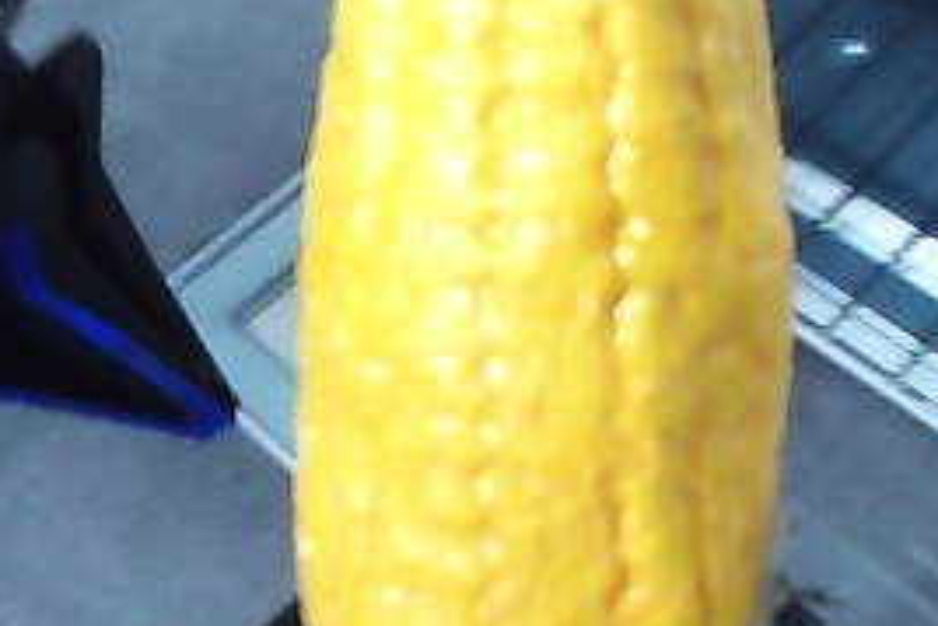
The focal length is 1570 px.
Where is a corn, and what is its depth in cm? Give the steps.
Position in the image: (530, 403)
Opposite edges: (299, 428), (782, 428)
Span in the image = 782 - 299 = 483 px
True span: about 3.3 cm
Distance from the camera = focal length * true span / span in the image = 1570 * 3.3 / 483 = 10.7 cm
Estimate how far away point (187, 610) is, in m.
0.48
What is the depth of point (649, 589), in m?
0.10
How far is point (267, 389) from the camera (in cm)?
47.7
